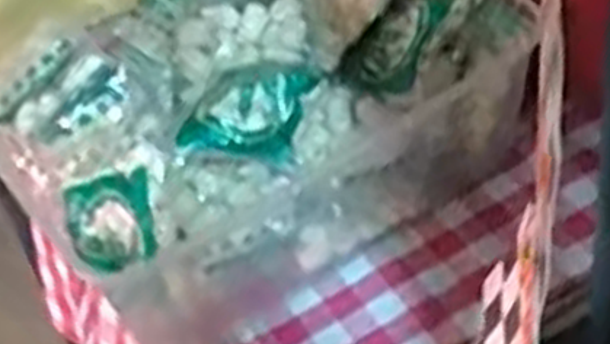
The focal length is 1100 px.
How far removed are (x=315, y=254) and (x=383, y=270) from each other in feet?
0.091

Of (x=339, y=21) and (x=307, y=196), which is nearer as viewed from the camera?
(x=307, y=196)

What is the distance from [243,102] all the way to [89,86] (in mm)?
63

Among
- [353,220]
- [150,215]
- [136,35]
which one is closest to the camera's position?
[150,215]

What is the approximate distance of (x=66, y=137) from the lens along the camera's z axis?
416mm

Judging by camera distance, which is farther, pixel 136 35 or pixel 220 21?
pixel 136 35

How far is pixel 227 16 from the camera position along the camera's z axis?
1.517 feet

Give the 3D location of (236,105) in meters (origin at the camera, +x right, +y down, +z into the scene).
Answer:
(-0.025, -0.024, 0.401)

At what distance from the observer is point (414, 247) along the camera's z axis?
1.422 ft

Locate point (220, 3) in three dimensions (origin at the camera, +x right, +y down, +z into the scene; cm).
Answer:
(-3.6, -7.1, 46.9)

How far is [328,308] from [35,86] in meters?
0.142

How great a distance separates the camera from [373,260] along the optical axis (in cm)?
43.1

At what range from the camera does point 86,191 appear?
404mm

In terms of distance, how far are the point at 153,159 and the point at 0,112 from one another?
0.081m

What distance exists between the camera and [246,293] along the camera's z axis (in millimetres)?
436

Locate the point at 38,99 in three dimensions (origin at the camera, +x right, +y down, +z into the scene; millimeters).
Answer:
(-101, -28, 432)

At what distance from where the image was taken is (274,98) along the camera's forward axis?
0.406m

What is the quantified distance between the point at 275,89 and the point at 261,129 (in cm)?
1.6

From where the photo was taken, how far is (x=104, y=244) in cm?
40.4

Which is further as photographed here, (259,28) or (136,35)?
(136,35)

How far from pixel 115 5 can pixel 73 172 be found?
0.495 ft

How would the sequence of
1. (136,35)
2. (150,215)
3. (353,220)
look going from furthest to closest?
(136,35)
(353,220)
(150,215)

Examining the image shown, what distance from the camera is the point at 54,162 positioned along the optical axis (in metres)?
0.417
